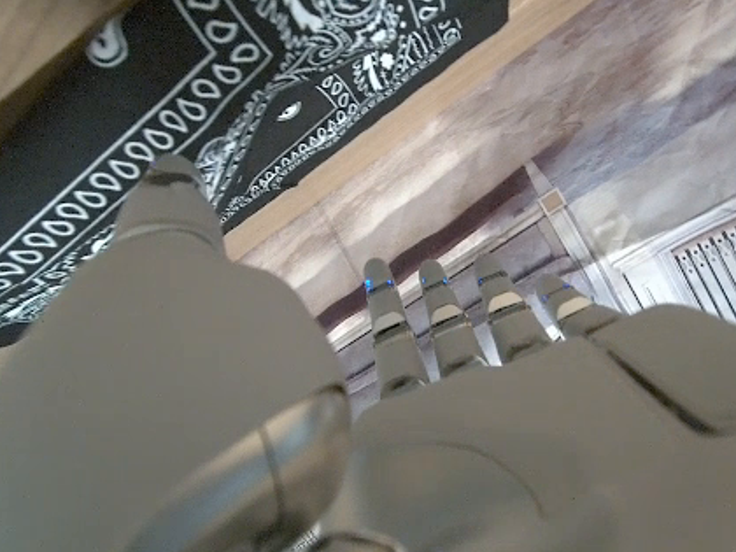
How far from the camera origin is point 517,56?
50.6 centimetres

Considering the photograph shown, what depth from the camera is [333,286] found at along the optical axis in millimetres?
675

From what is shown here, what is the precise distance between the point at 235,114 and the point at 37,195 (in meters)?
0.088

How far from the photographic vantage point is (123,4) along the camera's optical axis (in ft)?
0.486

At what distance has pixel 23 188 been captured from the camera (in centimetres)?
17.5

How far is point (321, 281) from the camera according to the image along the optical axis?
26.89 inches

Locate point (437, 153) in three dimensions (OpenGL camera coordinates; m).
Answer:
(0.104, 0.166, -0.567)

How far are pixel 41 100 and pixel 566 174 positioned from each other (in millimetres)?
508

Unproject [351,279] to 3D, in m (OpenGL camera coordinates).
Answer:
(-0.025, -0.005, -0.659)

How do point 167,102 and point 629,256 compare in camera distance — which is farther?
point 629,256

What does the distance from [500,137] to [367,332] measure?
0.351 meters

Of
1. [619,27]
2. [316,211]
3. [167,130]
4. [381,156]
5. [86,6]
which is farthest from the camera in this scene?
[316,211]

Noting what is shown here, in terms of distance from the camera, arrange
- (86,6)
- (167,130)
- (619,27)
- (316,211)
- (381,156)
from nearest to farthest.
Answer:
(86,6), (167,130), (619,27), (381,156), (316,211)

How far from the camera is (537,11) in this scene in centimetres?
39.1

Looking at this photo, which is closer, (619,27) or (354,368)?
(619,27)

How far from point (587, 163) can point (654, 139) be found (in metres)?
0.075

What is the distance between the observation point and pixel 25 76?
0.513ft

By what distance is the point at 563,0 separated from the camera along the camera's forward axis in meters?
0.405

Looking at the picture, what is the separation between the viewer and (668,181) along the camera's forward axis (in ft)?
1.446

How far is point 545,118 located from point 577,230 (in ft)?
0.466

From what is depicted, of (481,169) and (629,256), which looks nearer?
(629,256)

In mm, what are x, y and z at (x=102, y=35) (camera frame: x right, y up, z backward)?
(-95, 80, -150)

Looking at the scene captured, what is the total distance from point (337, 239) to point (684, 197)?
0.482 metres
